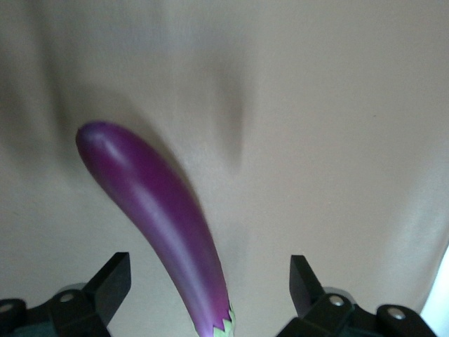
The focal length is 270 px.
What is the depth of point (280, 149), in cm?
20.3
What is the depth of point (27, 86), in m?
0.14
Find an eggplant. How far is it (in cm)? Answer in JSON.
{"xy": [128, 168], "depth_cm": 14.9}
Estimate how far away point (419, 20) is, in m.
0.19
